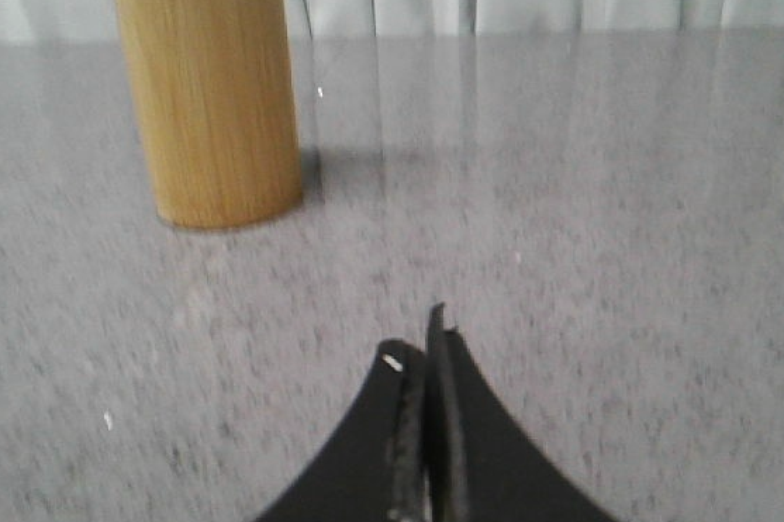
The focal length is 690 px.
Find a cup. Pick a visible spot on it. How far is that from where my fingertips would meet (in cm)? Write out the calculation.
Where the fingertips would meet: at (427, 390), depth ~ 11.7 cm
Cup: at (199, 6), depth ~ 31.3 cm
Ahead = object depth - fingertip depth = 31.3 - 11.7 = 19.6 cm
Right of the fingertips ~ -9.7 cm
Down from the fingertips ~ -11.9 cm
Straight-line distance = sqrt(ahead**2 + right**2 + down**2) = sqrt(19.6**2 + (-9.7)**2 + (-11.9)**2) = 24.9 cm
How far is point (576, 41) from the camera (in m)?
0.707
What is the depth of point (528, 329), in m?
0.275
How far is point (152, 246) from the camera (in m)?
0.350
